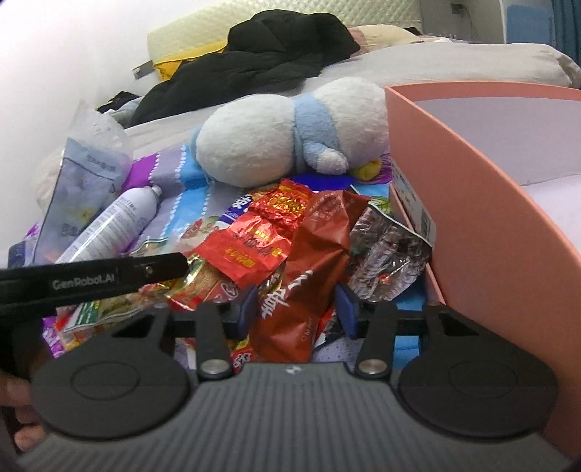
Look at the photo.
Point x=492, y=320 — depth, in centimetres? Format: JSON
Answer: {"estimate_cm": 7.5}
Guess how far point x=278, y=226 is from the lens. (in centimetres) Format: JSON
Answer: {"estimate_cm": 21.8}
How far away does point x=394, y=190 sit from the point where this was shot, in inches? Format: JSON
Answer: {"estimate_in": 8.5}
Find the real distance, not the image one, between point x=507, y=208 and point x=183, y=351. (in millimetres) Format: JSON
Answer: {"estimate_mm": 209}
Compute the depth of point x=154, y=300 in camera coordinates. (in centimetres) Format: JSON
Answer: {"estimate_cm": 18.8}
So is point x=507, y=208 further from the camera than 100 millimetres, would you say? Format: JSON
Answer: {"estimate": false}
